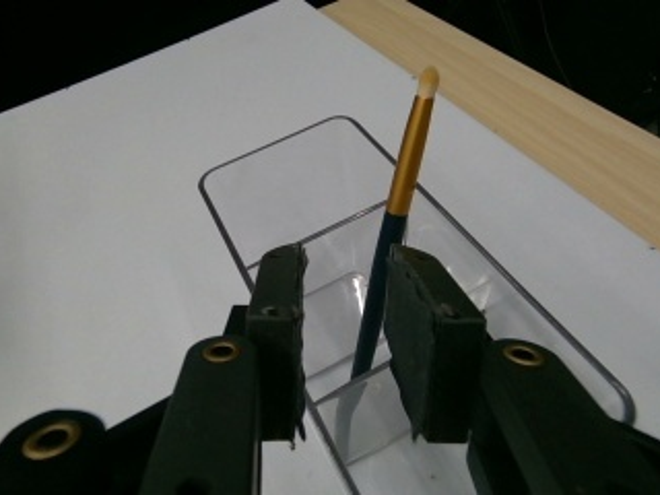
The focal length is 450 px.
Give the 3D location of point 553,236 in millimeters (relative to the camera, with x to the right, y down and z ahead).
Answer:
(121, -6, 251)

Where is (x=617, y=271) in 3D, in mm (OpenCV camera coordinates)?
(144, 12, 234)

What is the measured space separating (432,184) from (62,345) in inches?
9.28

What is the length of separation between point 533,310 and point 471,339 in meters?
0.051

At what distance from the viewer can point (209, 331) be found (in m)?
0.234

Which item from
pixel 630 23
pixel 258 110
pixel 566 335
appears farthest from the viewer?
pixel 630 23

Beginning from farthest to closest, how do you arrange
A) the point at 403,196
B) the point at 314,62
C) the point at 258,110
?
the point at 314,62
the point at 258,110
the point at 403,196

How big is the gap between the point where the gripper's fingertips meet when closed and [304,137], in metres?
0.071

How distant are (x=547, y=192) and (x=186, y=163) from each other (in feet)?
0.785

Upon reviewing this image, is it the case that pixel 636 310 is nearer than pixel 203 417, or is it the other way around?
pixel 203 417

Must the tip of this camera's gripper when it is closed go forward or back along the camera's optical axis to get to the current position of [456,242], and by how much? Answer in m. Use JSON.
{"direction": "forward", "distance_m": 0.020}

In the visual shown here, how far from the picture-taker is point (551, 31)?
1214mm

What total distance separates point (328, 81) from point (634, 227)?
23.6cm

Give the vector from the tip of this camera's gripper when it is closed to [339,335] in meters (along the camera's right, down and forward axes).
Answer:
(0.003, 0.037, 0.110)

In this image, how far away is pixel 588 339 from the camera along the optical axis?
0.699 ft

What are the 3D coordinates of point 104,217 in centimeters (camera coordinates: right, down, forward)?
(-15.5, -2.1, 29.8)

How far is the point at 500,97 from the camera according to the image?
0.363m

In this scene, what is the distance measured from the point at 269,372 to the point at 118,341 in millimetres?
195

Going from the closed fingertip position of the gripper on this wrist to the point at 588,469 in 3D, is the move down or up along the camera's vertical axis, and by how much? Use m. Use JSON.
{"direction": "down", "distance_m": 0.017}

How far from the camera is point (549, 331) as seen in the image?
0.366 feet

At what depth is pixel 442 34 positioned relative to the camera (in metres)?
0.431

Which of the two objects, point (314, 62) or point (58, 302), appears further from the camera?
point (314, 62)

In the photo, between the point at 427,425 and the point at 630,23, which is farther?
the point at 630,23

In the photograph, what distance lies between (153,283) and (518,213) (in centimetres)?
21.5

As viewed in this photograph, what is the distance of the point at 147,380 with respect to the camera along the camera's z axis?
0.221 meters

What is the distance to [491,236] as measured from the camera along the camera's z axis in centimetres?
25.5

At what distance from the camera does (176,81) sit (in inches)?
15.51
